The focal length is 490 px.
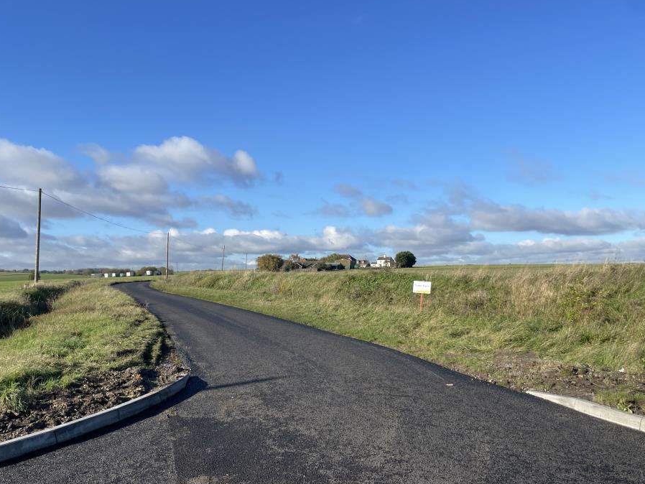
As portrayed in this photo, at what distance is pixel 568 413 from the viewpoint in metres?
7.07

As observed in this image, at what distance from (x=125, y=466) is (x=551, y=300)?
14.4 meters

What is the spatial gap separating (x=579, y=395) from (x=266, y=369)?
5596mm

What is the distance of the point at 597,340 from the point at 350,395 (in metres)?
7.31

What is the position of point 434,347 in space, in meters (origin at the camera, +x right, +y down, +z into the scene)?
(2.85, 2.71, 12.53)

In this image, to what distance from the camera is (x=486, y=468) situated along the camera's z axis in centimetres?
497

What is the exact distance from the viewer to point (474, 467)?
5.00 meters

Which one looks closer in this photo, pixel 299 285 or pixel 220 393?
pixel 220 393

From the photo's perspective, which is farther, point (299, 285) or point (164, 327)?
point (299, 285)

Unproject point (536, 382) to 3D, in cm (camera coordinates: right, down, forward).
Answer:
(379, 250, 873)

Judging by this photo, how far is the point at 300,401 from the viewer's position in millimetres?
7461

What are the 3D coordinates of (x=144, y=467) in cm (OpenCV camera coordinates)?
(-186, 234, 506)

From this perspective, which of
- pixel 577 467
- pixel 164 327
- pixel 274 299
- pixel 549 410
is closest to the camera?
pixel 577 467

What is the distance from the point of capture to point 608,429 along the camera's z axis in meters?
6.36

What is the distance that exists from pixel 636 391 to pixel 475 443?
371cm

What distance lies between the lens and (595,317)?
14041 mm

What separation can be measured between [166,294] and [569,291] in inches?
1356

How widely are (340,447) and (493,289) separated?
1539 cm

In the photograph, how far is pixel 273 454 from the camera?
5.32 metres

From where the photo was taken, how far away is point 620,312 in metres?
13.9

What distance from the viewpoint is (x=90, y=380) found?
8.48 meters

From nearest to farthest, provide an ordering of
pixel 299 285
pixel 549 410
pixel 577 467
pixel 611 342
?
1. pixel 577 467
2. pixel 549 410
3. pixel 611 342
4. pixel 299 285

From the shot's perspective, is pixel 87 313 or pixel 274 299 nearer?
pixel 87 313
